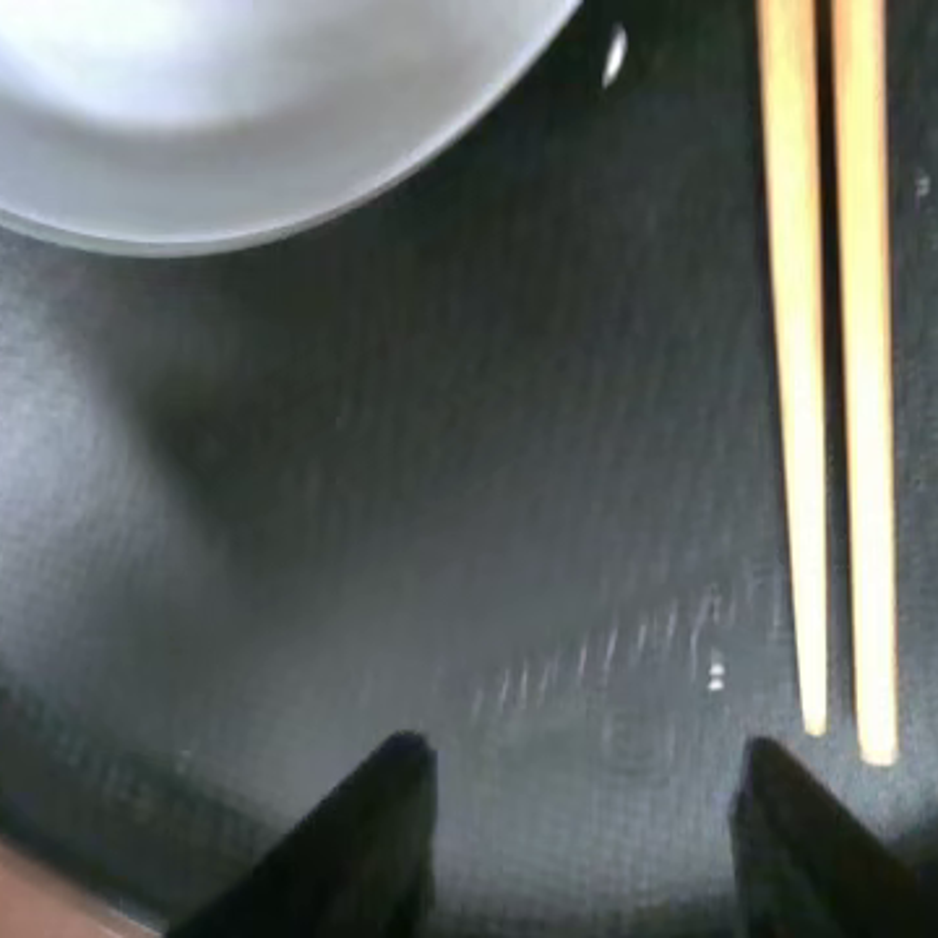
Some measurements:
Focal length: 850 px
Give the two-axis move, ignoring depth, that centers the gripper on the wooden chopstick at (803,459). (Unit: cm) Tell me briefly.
Translate 3.8 cm right and 1.2 cm up.
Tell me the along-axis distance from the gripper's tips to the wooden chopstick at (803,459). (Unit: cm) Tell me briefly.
Roughly 6.1 cm ahead of the tips.
